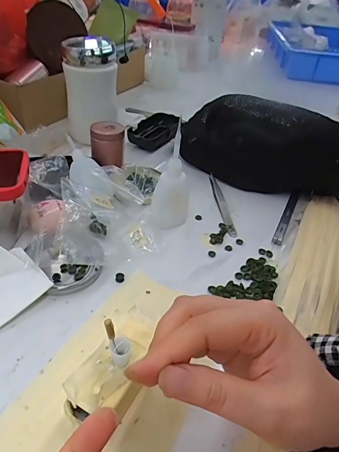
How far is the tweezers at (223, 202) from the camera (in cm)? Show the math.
Opposite edges: (210, 174), (233, 237)
Physical size parallel to the image plane ≈ 8.8 cm
Size in the image = sqrt((233 - 210)^2 + (237 - 174)^2) = 67 px
Focal length ≈ 350 px
Depth = focal length * physical size / size in the image = 350 * 8.8 / 67 = 46.0 cm
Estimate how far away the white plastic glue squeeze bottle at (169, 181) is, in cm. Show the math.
Opposite edges: (180, 117), (164, 229)
Physical size parallel to the image plane ≈ 12.4 cm
Size in the image = sqrt((180 - 164)^2 + (229 - 117)^2) = 113 px
Depth = focal length * physical size / size in the image = 350 * 12.4 / 113 = 38.4 cm
